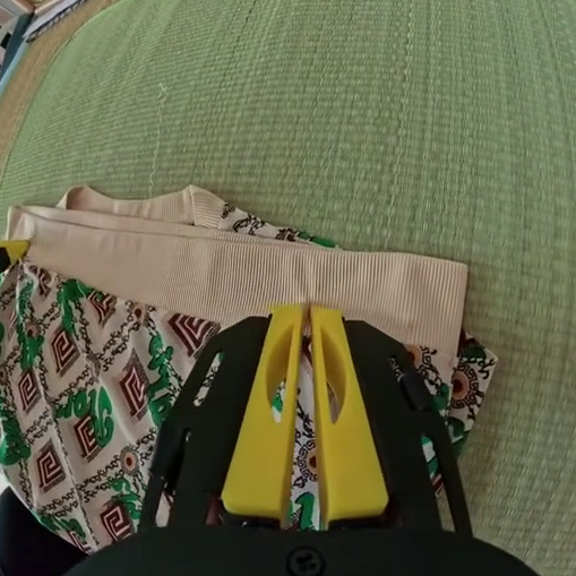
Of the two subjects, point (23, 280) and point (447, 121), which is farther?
point (23, 280)

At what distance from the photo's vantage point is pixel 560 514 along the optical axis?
0.472ft

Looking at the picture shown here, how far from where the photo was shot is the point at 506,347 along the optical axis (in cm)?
18.5

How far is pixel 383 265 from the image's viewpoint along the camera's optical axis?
21.0cm

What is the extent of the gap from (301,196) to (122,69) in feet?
1.228

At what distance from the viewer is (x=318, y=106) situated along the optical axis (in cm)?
26.2

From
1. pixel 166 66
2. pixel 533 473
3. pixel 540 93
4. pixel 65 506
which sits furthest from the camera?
pixel 166 66

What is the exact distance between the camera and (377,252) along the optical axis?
226mm

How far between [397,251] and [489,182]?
0.090 m

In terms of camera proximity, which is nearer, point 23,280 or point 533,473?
point 533,473

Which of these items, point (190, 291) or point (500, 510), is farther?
point (190, 291)

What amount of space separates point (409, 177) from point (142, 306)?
10.08 inches

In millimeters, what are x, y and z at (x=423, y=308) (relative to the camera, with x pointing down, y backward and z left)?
(12, -196, -88)

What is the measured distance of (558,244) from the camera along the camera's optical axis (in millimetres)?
181

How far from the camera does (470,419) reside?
0.587 feet

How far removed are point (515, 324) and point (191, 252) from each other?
258 millimetres

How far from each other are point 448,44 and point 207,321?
33.2 cm

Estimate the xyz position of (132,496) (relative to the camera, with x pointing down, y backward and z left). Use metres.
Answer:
(0.203, -0.258, 0.160)

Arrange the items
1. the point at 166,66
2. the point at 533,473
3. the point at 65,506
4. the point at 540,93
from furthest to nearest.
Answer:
1. the point at 166,66
2. the point at 65,506
3. the point at 540,93
4. the point at 533,473

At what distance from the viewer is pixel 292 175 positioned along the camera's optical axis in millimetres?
259

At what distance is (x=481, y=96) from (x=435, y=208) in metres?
0.117

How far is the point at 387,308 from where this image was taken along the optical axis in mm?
205

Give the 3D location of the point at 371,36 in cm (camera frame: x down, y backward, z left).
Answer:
(-24.7, -25.4, -7.6)
